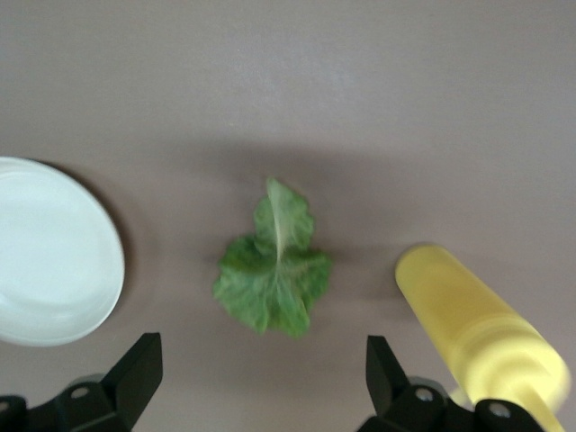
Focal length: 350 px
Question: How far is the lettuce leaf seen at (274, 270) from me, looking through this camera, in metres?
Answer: about 0.354 metres

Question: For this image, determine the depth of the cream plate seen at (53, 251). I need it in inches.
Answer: about 14.1 inches

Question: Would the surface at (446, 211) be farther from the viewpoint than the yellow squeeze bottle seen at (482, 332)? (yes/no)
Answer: yes

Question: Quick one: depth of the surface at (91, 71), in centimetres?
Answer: about 31.7 centimetres

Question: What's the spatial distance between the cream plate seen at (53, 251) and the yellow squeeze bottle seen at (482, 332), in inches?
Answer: about 15.7 inches

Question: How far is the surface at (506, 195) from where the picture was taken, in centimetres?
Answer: about 34.9 centimetres

